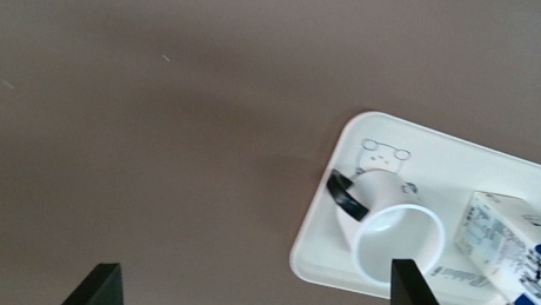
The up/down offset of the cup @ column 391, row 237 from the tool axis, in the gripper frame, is 13.4 cm down.
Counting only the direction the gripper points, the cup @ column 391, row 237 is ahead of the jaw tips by 36.6 cm.
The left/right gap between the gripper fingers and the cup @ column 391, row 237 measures 13.2 cm to the right.
